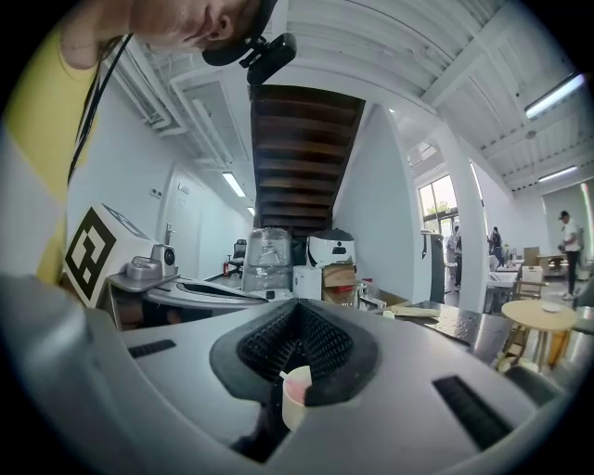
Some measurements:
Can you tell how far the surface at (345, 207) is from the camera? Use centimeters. 214.8 centimeters
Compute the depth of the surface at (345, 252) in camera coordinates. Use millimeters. 1553 millimeters
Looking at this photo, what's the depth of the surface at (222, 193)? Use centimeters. 345.6 centimeters
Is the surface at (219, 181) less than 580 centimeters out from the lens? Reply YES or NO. YES
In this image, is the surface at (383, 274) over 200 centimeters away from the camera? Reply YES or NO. NO
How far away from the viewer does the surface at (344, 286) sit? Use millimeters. 1218 millimeters
